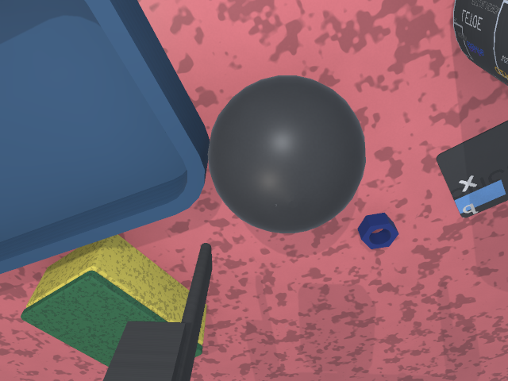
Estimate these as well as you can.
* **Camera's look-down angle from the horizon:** 53°
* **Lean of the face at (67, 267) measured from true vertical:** 0°
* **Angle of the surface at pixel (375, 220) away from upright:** 0°
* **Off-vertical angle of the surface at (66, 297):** 89°
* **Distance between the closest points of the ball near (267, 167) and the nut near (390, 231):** 0.053 m
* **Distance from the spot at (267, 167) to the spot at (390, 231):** 0.123 m
